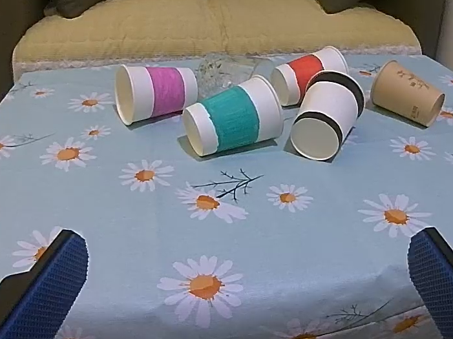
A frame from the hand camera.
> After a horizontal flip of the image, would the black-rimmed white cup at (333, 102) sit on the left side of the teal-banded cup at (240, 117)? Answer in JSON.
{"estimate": "yes"}
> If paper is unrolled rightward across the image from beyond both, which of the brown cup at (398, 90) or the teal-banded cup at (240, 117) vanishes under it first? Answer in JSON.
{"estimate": "the teal-banded cup"}
